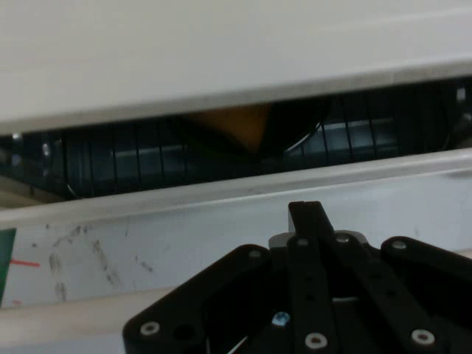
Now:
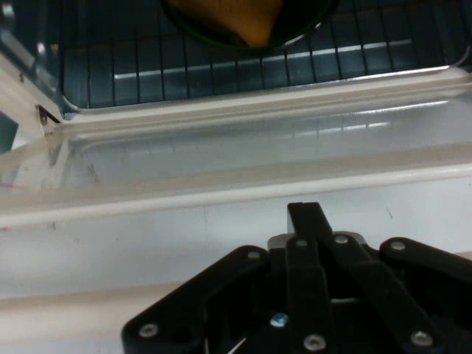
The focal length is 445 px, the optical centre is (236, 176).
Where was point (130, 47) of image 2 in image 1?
[129, 128]
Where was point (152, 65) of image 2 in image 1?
[150, 145]
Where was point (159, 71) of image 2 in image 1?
[157, 152]
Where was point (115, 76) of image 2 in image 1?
[115, 156]
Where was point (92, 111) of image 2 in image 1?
[94, 199]
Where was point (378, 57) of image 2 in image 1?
[364, 147]
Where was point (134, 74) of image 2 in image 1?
[133, 155]
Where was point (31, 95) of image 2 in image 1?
[38, 203]
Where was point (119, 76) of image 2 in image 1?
[119, 156]
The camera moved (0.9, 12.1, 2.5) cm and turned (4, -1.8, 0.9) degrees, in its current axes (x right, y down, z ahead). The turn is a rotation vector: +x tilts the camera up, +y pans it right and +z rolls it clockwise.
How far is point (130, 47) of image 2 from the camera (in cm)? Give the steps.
Same point in image 1: (129, 128)
Lens distortion: small
With the camera's turn undone = (129, 128) rotated by (-4, 1.8, -0.9) degrees = (144, 161)
Shift in y = 161 - 47 = 114 px
Pixels from centre = 161 - 176 = -15 px
Depth = (focal length · move down - pixels from centre · move ahead) / shift = (445 · 12.1 - (-15) · 2.5) / 114 = (5384.5 - (-37.5)) / 114 = 5422 / 114 = 47.6 cm
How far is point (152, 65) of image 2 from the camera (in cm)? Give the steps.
Same point in image 1: (150, 145)
Lens distortion: small
With the camera's turn undone = (150, 145) rotated by (-4, 1.8, -0.9) degrees = (164, 177)
Shift in y = 177 - 65 = 112 px
Pixels from centre = 177 - 176 = 1 px
Depth = (focal length · move down - pixels from centre · move ahead) / shift = (445 · 12.1 - 1 · 2.5) / 112 = (5384.5 - 2.5) / 112 = 5382 / 112 = 48.1 cm
